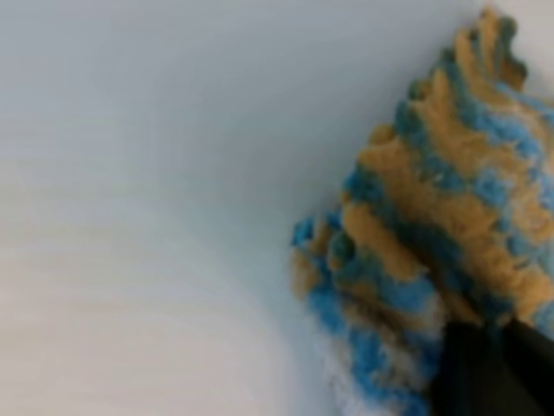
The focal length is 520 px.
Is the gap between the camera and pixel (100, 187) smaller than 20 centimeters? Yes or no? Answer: yes
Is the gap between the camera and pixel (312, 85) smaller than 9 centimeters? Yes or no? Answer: no
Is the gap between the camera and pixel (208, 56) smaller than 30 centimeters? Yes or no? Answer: yes
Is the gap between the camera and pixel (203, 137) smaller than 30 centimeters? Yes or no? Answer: yes
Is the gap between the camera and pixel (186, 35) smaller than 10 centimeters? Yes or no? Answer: no
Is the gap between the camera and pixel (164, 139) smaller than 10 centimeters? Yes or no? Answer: no
